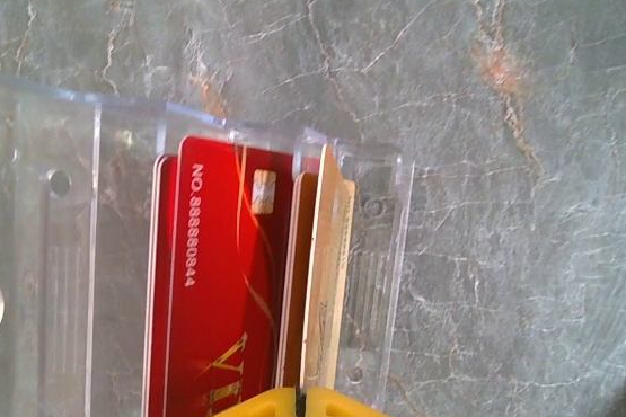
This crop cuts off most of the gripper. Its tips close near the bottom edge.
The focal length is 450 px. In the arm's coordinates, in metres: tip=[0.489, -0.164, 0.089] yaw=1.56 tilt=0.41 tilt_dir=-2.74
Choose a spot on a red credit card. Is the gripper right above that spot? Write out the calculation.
Red credit card: at (226, 193)
Spot straight below the gripper: (334, 328)
Gap right in the picture ≈ -0.020 m
Gap up in the picture ≈ 0.047 m
Picture right, in the arm's axes = (cos(yaw), sin(yaw)) = (cos(1.56), sin(1.56)) = (0.011, 1.000)
Picture up, in the arm's axes = (-sin(yaw), cos(yaw)) = (-1.000, 0.011)
Move = gap right * picture right + gap up * picture up = -0.020 * (0.011, 1.000) + 0.047 * (-1.000, 0.011) = (-0.047, -0.019) m
Goal = tip + move = (0.489, -0.164) + (-0.047, -0.019) = (0.442, -0.183) m
Length of the move = sqrt((-0.047)^2 + (-0.019)^2) = 0.051 m
Lined up (within 0.02 m)? 0.051 >= 0.02, so no
